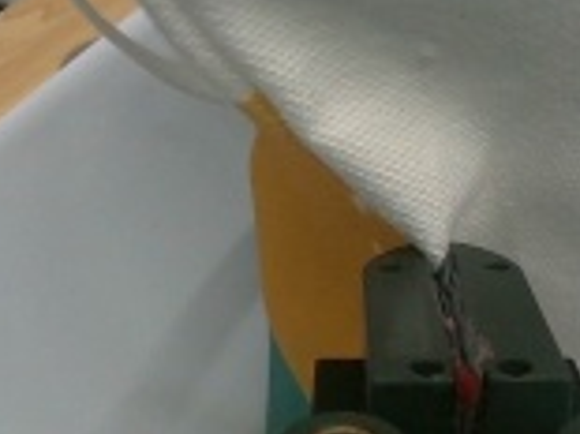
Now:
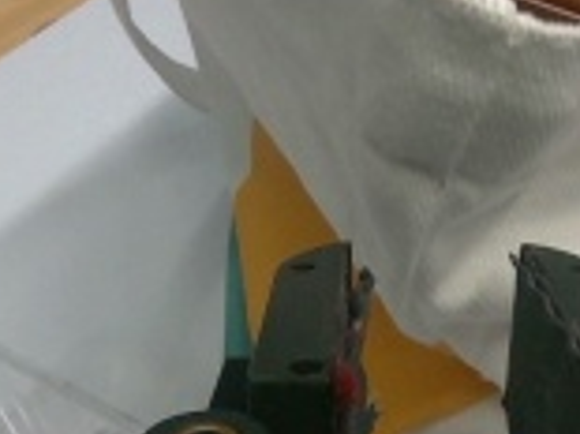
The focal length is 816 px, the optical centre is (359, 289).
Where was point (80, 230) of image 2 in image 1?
[116, 279]
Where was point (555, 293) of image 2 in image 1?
on the gripper
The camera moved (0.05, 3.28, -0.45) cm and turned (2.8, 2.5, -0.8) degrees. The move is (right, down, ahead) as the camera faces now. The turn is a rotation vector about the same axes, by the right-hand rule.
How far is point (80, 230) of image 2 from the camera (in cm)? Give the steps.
In image 1: (116, 279)
Lens distortion: small
Corrected for the turn = (116, 279) rotated by (-2.8, -2.5, 0.8) degrees = (76, 315)
Parallax in y = 315 - 230 = 85 px
Pixels from centre = 315 - 289 = 26 px
Depth = (focal length * move down - pixels from centre * move ahead) / parallax = (816 * 3.28 - 26 * (-0.45)) / 85 = (2676.48 - (-11.7)) / 85 = 2688.18 / 85 = 31.6 cm
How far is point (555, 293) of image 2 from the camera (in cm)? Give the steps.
In image 1: it moves with the camera, so can't triangulate
Estimated depth ~ 9.1 cm
